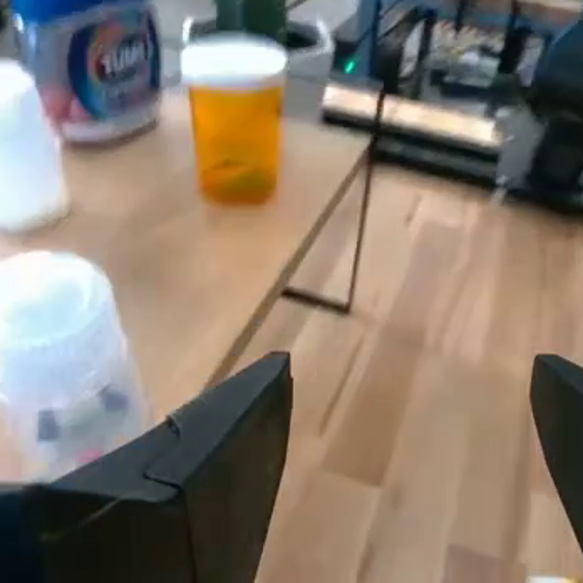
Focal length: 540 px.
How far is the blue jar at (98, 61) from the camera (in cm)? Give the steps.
True size ≈ 6.7 cm
Opposite edges: (24, 61), (159, 61)
Size in pixels = 159 - 24 = 135 px
Depth = focal length * true size / size in pixels = 540 * 6.7 / 135 = 26.8 cm
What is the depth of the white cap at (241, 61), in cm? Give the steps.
True size ≈ 4.5 cm
Opposite edges: (181, 61), (287, 61)
Size in pixels = 287 - 181 = 106 px
Depth = focal length * true size / size in pixels = 540 * 4.5 / 106 = 22.9 cm
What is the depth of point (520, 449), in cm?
35.2
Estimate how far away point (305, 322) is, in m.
0.417
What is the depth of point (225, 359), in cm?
19.5
